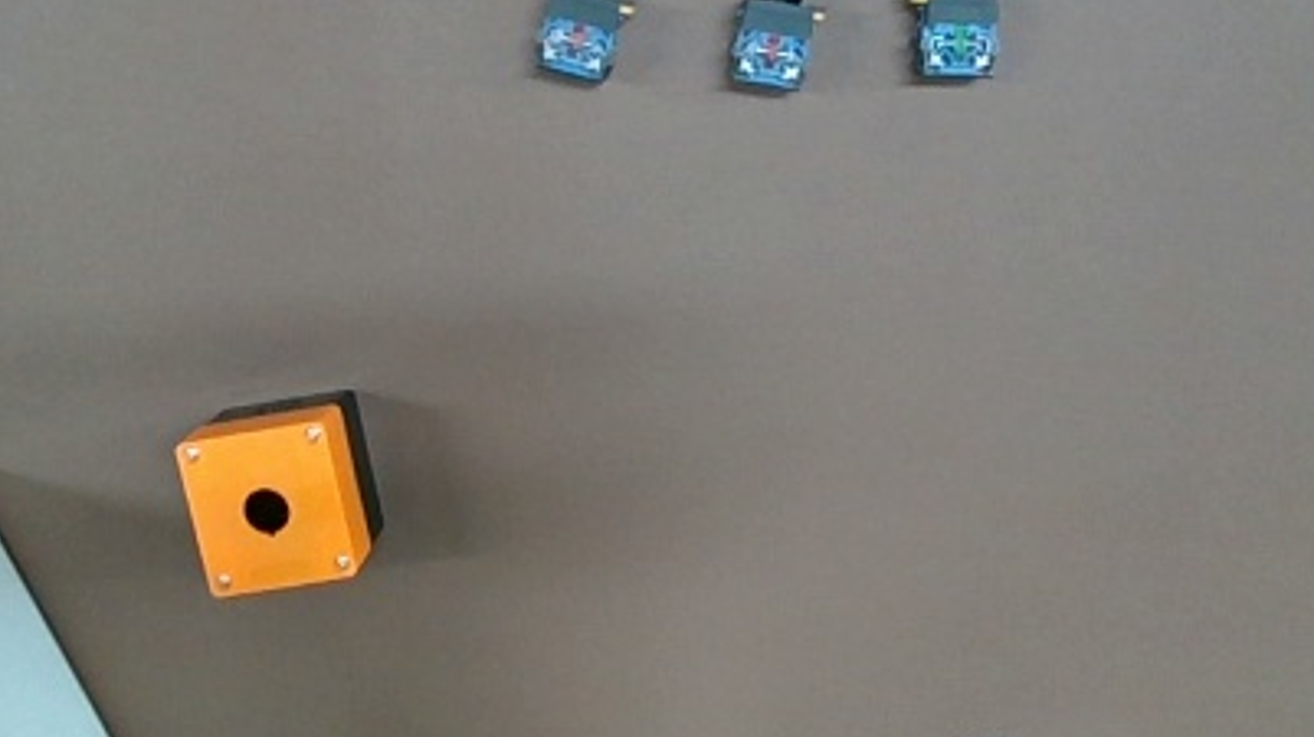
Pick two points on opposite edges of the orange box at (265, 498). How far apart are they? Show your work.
True size ≈ 8.5 cm
Edges: (190, 514), (370, 478)
Size in pixels = √((370 − 190)² + (514 − 478)²) = 184 px
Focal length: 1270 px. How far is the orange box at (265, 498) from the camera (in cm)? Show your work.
Depth = focal length × true size ÷ size in pixels = 1270 × 8.5 ÷ 184 = 58.7 cm
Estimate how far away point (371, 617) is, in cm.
67.6
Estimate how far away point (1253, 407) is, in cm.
65.2
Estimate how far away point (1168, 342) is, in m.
0.646
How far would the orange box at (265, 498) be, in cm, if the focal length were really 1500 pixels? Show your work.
Depth = focal length × true size ÷ size in pixels = 1500 × 8.5 ÷ 184 = 69.3 cm
